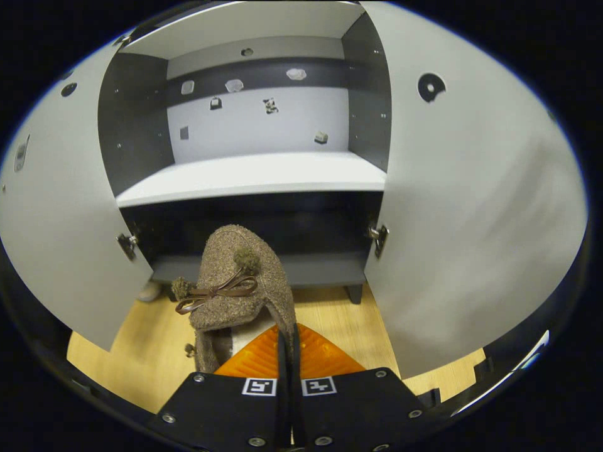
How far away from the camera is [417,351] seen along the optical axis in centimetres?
17.5

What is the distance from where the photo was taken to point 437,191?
172 mm

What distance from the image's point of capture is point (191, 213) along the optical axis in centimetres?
58.0

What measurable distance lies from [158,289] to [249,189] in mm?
440

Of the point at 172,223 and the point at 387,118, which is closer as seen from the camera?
the point at 387,118

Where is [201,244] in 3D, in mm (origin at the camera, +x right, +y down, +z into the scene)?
(-253, 53, 462)

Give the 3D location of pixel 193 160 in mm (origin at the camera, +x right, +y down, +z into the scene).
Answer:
(-313, -224, 502)

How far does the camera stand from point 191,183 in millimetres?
299

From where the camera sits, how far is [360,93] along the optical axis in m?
0.342

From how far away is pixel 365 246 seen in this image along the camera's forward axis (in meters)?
0.450

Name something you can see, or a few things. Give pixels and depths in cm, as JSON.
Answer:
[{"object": "open cabinet", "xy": [253, 176], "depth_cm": 31.0}]

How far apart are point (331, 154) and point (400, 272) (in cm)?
34.8

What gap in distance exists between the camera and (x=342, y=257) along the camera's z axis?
0.434 metres

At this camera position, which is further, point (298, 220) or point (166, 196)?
point (298, 220)

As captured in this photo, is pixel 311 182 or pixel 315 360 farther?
pixel 311 182

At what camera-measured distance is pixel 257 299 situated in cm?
12.2

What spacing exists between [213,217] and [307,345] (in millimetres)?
563

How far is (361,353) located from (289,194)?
1.683ft
